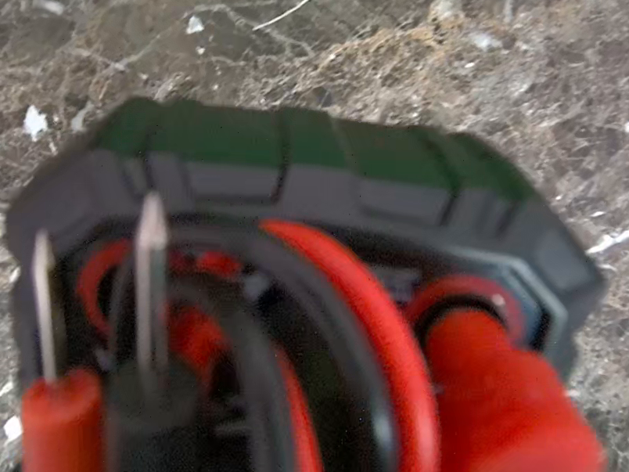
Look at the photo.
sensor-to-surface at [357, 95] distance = 22.7 cm
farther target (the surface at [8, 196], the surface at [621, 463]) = The surface at [621, 463]
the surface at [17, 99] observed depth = 18.5 cm
